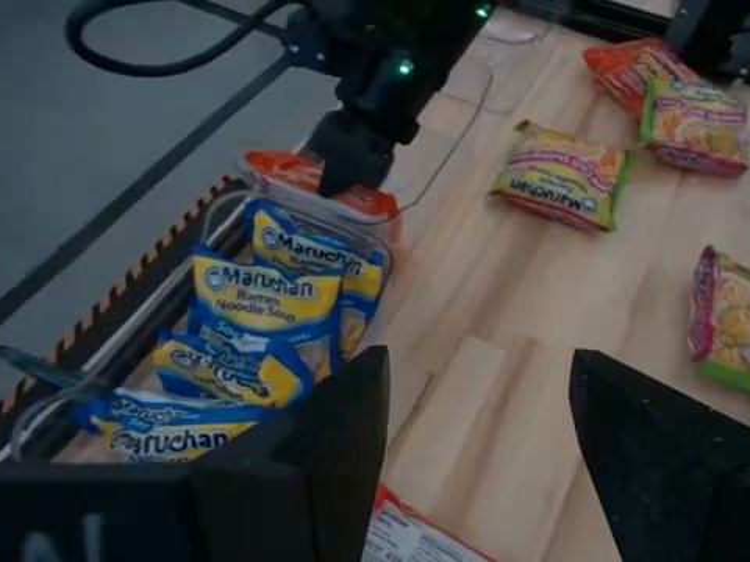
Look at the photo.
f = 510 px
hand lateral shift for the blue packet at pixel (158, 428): Left by 19 cm.
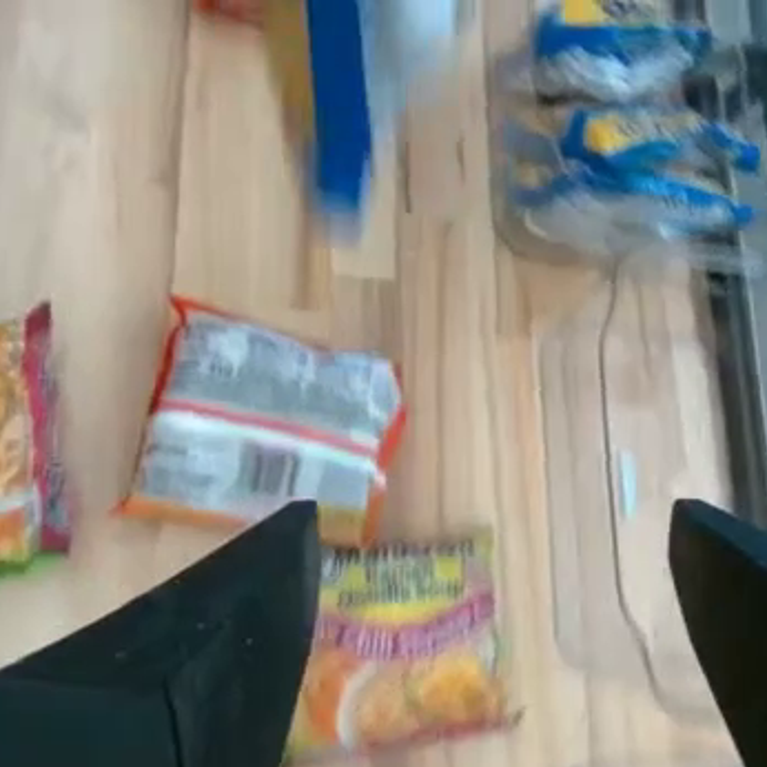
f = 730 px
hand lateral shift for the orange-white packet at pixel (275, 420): Left by 10 cm.
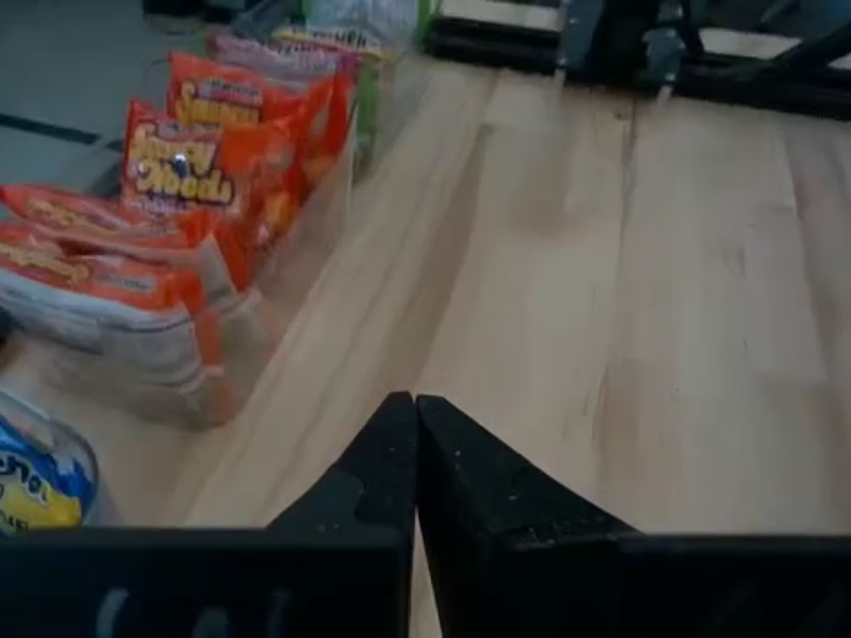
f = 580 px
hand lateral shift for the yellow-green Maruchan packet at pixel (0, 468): Left by 16 cm.
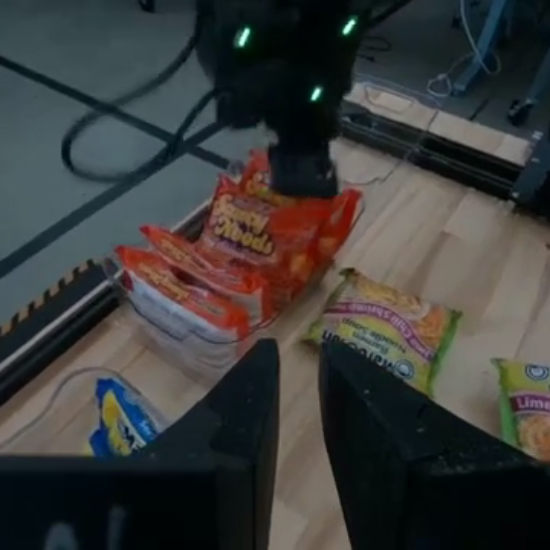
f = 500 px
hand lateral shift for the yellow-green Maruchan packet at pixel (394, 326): Right by 13 cm.
